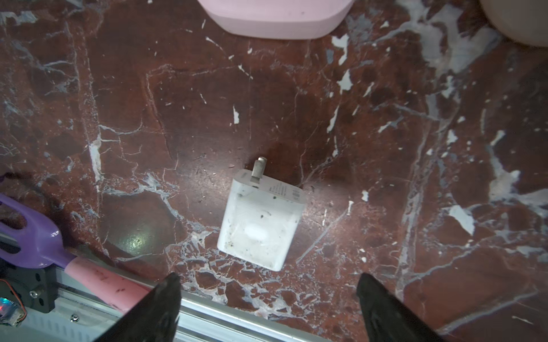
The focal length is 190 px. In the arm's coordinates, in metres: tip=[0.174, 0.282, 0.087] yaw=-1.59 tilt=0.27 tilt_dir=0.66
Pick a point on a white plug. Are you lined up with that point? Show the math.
White plug: at (260, 219)
Spot straight below the gripper: (275, 230)
Offset right in the image ≈ -0.010 m
Offset up in the image ≈ 0.007 m
Image right, in the arm's axes = (cos(yaw), sin(yaw)) = (cos(-1.59), sin(-1.59)) = (-0.019, -1.000)
Image up, in the arm's axes = (-sin(yaw), cos(yaw)) = (1.000, -0.019)
Move = offset right · image right + offset up · image up = -0.010 · (-0.019, -1.000) + 0.007 · (1.000, -0.019) = (0.007, 0.010) m
Target = tip + move = (0.174, 0.282) + (0.007, 0.010) = (0.181, 0.292) m
Distance to move = √(0.007² + 0.010²) = 0.012 m
Lined up (within 0.02 m)? 0.012 < 0.02, so yes
